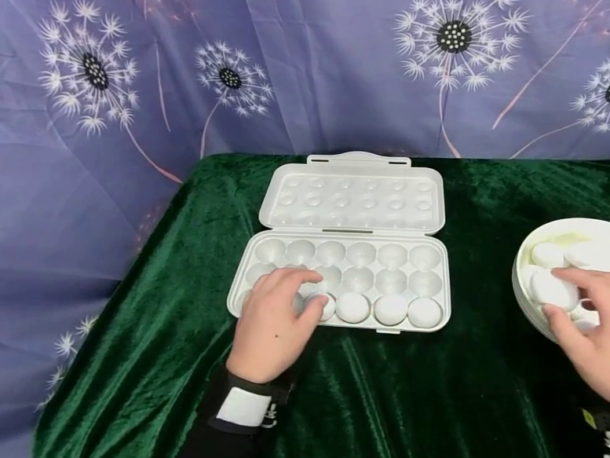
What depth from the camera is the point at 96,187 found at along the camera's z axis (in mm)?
530

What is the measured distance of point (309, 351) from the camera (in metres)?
0.512

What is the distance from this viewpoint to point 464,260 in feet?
1.810

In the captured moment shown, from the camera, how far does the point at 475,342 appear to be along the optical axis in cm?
47.4

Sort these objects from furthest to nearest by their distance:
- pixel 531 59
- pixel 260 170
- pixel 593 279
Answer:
pixel 260 170, pixel 531 59, pixel 593 279

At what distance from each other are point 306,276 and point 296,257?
0.458ft

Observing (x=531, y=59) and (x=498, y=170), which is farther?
(x=498, y=170)

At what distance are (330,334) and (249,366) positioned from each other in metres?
0.158

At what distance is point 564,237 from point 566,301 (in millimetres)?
172

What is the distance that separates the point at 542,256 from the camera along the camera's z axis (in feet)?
1.573

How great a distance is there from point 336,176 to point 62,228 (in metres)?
0.404

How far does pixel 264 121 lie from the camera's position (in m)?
0.700

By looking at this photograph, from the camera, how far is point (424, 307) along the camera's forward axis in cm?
48.6

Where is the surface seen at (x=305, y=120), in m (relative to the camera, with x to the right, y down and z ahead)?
(0.001, -0.218, 0.671)

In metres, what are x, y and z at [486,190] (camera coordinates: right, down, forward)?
(0.320, -0.074, 0.622)

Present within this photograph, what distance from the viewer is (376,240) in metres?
0.568

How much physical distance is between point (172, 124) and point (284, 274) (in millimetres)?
420

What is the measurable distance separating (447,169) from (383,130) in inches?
5.81

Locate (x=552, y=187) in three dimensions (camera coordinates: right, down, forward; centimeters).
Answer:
(43.1, -7.9, 59.6)

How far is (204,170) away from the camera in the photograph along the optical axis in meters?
0.777

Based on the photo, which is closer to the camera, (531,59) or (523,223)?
(531,59)

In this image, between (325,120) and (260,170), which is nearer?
(325,120)

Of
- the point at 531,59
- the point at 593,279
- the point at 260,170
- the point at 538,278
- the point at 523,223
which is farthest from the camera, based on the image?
the point at 260,170
